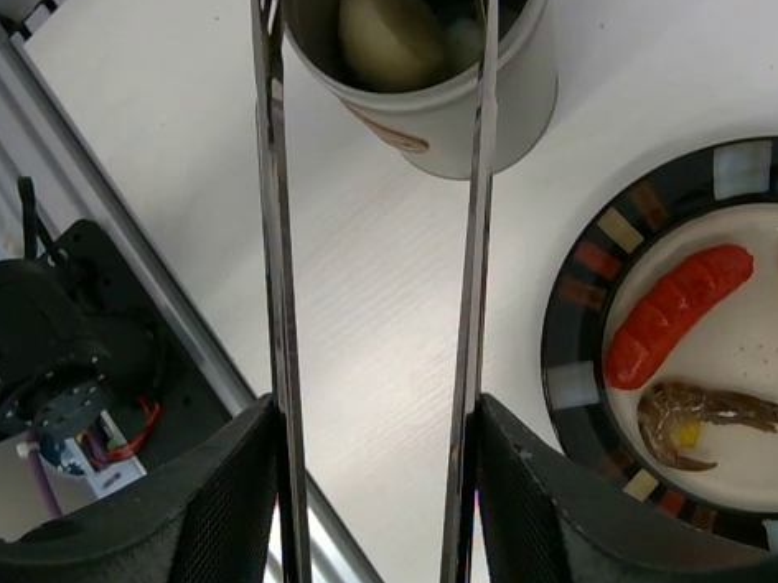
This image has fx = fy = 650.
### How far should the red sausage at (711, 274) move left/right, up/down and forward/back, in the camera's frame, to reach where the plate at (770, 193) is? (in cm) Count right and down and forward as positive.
3.4, -4.2, 0.7

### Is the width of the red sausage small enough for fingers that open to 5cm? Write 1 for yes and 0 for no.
1

